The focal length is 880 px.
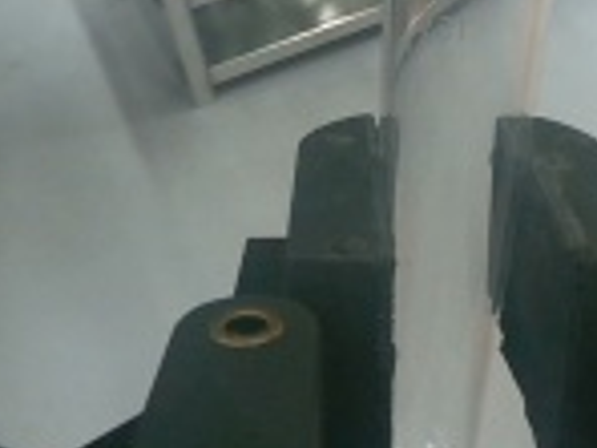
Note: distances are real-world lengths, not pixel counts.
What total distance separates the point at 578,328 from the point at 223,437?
33 millimetres

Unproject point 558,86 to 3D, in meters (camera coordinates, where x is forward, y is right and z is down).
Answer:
(0.274, 0.083, -0.044)

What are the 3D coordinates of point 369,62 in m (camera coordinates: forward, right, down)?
(0.296, 0.024, -0.055)

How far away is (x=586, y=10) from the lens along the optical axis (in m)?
0.30

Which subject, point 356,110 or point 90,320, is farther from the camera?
point 356,110

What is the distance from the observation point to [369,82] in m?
0.29

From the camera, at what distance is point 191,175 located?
0.27 metres

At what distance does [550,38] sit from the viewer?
29.0 centimetres

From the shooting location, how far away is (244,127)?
28.3cm

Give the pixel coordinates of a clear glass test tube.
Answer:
[473, 22]

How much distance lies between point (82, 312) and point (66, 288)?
0.036 feet

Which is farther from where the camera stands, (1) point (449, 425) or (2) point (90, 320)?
(2) point (90, 320)

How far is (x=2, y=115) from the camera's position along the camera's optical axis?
30.7 cm

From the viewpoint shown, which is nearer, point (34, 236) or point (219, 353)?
point (219, 353)

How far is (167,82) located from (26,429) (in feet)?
0.43

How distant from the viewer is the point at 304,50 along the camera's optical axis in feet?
1.00

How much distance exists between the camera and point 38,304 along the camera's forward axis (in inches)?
9.69

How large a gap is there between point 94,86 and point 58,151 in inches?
1.27
